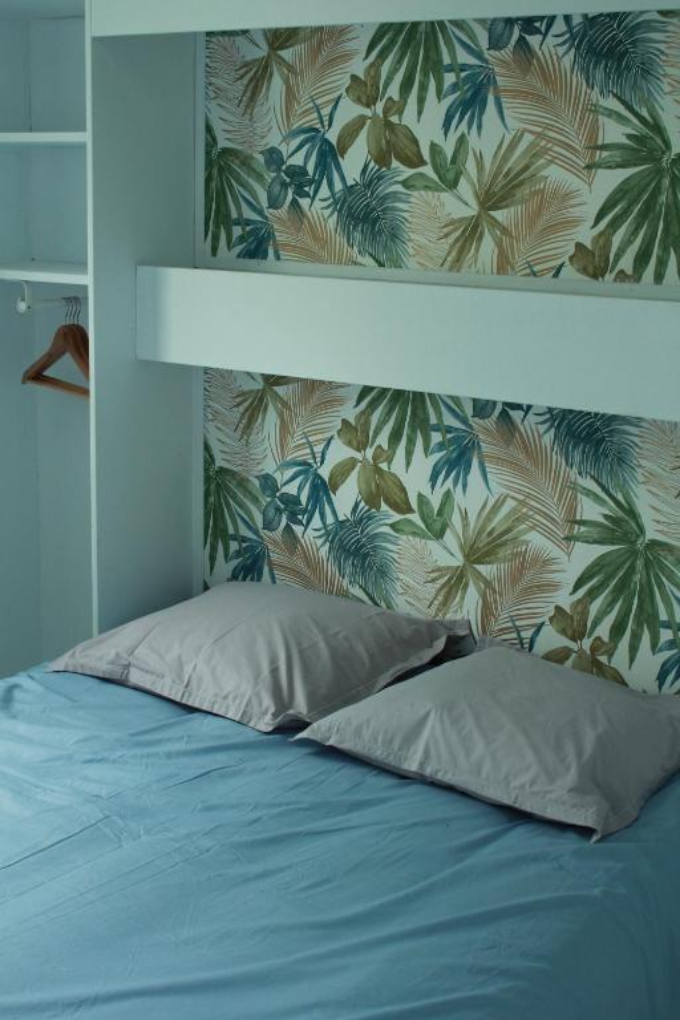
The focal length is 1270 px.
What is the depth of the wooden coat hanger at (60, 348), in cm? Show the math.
Edges: (71, 296), (71, 395)
Physical size ≈ 25.7 cm
Apparent size = 395 - 296 = 99 px
Distance = focal length × physical size / apparent size = 1270 × 25.7 / 99 = 329.7 cm
